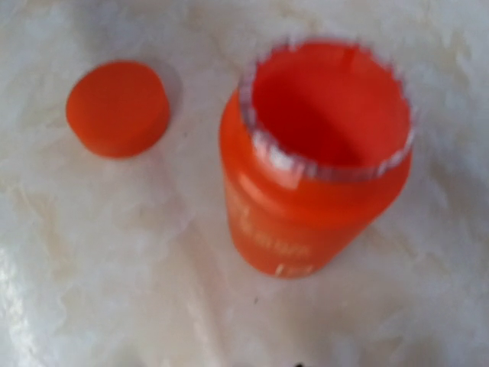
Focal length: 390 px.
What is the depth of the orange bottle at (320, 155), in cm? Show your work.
Real span ≈ 4.5 cm
Opposite edges: (223, 166), (410, 145)
Span in pixels = sqrt((410 - 223)^2 + (166 - 145)^2) = 188 px
Distance = focal length * real span / span in pixels = 390 * 4.5 / 188 = 9.3 cm
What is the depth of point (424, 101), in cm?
20.7
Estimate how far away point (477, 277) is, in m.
0.169
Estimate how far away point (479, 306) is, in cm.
16.4
